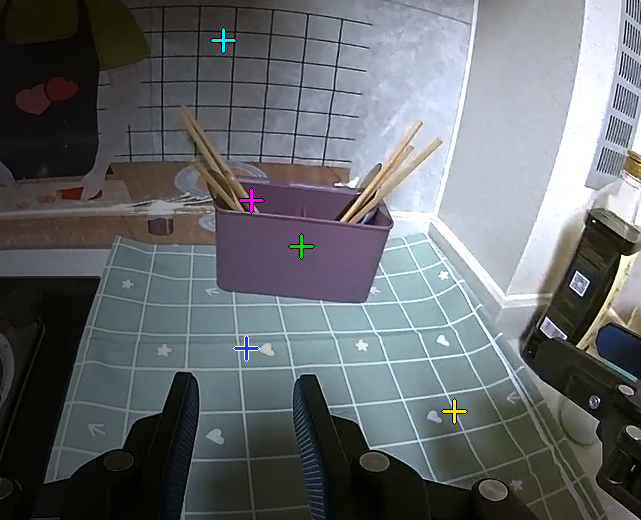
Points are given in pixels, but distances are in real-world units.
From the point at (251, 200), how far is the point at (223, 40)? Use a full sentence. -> As the crow flies, the point at (251, 200) to the point at (223, 40) is 19.0 cm.
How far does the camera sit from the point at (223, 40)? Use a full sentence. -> From the viewpoint of this photo, the point at (223, 40) is 39.5 cm away.
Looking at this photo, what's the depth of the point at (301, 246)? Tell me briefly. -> The camera depth at the point at (301, 246) is 42.1 cm.
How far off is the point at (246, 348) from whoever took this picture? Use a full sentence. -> The camera is separated from the point at (246, 348) by 37.9 cm.
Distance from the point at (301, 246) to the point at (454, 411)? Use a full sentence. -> The vector from the point at (454, 411) to the point at (301, 246) has a length of 22.8 cm.
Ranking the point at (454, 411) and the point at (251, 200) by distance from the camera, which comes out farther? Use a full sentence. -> Comparing the point at (454, 411) with the point at (251, 200), the object at greater depth is the point at (251, 200).
